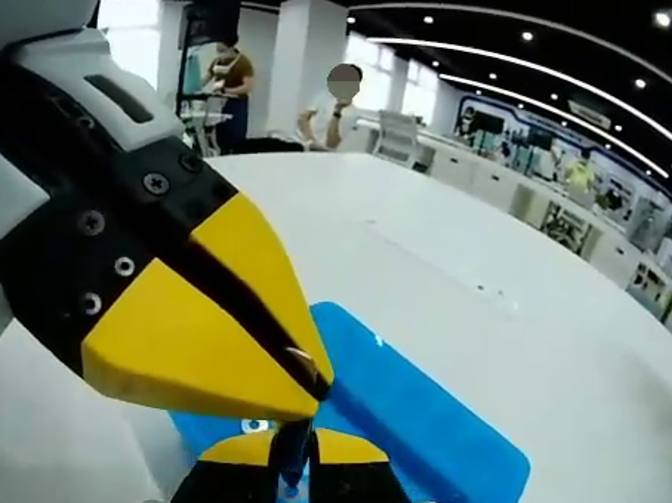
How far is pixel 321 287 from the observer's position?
1.025 ft

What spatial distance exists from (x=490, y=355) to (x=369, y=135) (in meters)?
2.900

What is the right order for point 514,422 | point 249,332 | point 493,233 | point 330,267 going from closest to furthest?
1. point 249,332
2. point 514,422
3. point 330,267
4. point 493,233

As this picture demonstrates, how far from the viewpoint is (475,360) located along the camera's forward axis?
10.17 inches

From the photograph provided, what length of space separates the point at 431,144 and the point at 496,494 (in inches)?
113.06

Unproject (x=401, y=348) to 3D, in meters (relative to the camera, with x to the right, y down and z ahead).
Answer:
(0.058, 0.082, 0.256)

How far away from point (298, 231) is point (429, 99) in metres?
6.293

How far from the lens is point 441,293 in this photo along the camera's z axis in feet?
1.146

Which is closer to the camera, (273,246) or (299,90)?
(273,246)

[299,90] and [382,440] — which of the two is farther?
[299,90]

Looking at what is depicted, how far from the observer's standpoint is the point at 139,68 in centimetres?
275.5

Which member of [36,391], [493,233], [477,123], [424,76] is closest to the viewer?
[36,391]

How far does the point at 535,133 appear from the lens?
13.636 feet

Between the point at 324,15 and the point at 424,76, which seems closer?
the point at 324,15

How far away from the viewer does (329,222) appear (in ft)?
1.520

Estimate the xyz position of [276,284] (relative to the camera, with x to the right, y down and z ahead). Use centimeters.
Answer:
(-1.2, 0.7, 6.1)

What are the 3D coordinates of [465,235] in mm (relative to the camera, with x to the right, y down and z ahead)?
(241, -32, 546)

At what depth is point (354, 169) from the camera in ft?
2.722

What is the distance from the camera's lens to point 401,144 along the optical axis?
272.8 centimetres

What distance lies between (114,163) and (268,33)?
15.615 feet

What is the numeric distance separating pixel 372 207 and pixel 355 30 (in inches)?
201.34

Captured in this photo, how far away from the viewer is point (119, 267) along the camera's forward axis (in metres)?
0.040

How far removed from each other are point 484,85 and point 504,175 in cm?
417.0
